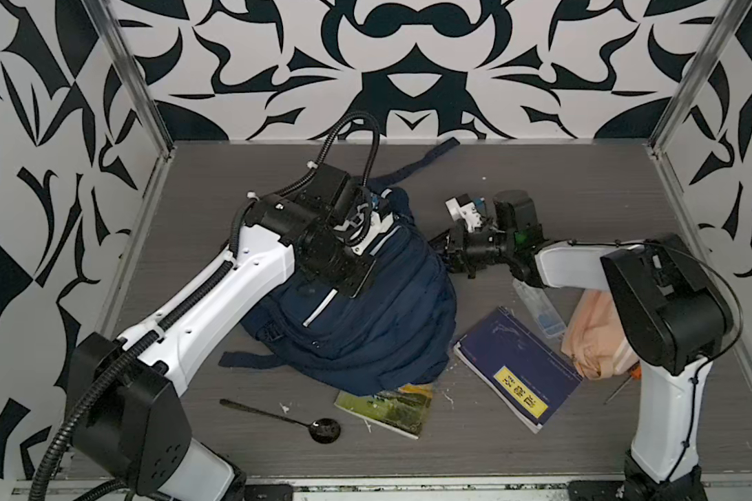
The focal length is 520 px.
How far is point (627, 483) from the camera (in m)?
0.680
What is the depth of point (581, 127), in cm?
126.5
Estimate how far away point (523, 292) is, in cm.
98.3
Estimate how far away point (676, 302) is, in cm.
55.6
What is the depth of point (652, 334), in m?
0.537
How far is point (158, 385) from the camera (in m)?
0.416
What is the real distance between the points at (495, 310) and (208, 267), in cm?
59.8
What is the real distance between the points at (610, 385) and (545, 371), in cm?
10.6
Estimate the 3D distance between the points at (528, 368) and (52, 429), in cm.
80.5
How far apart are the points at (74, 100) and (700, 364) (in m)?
1.041
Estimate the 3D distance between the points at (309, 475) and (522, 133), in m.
0.879
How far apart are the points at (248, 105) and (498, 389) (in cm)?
80.9
